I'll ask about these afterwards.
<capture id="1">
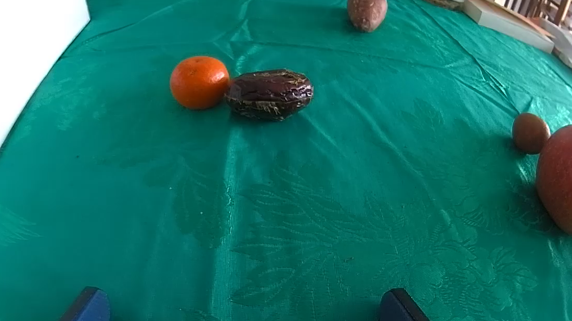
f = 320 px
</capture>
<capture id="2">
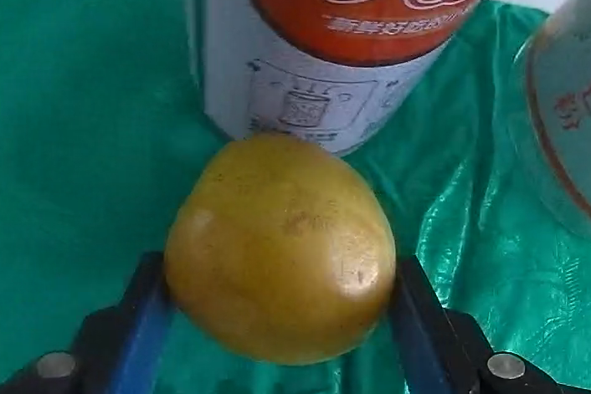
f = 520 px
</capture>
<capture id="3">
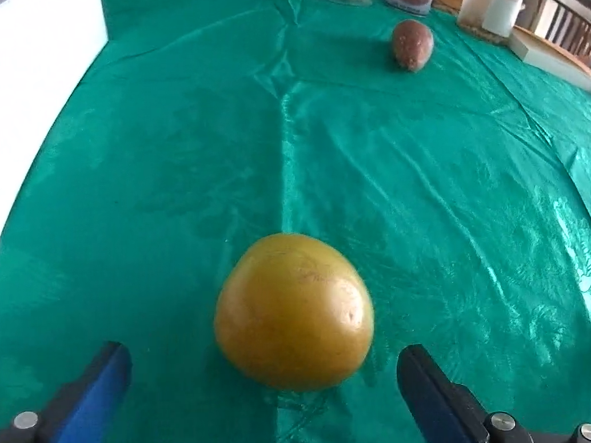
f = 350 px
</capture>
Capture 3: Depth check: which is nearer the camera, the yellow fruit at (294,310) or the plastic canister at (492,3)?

The yellow fruit is nearer the lens.

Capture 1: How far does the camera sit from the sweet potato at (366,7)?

21.3 cm, roughly.

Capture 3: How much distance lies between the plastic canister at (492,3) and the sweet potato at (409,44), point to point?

About 22.1 cm apart.

